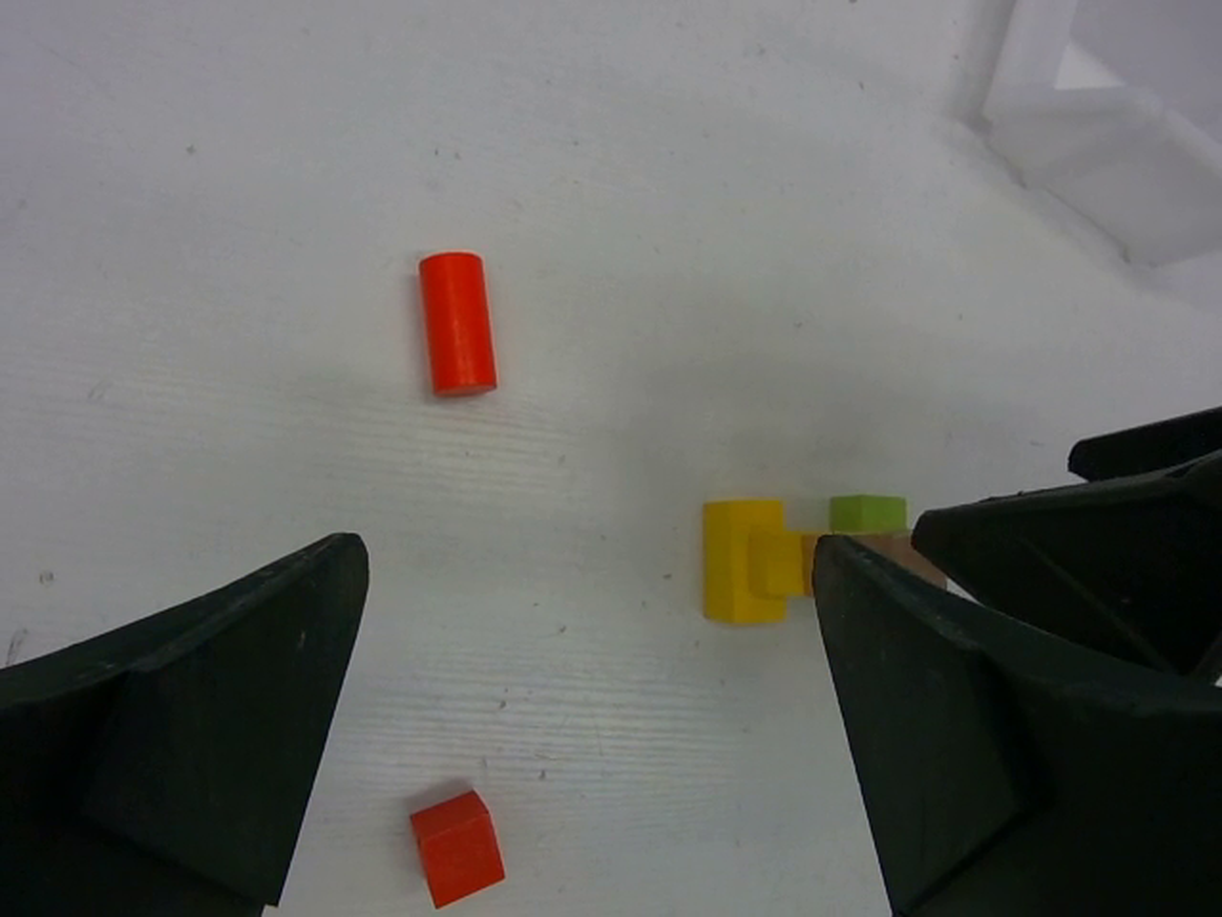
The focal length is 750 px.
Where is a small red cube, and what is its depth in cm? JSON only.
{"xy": [455, 839], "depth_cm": 25.2}
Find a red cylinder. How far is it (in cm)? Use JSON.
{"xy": [451, 276], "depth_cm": 27.1}
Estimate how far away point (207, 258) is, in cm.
26.0
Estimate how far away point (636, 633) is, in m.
0.307
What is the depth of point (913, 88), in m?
0.392
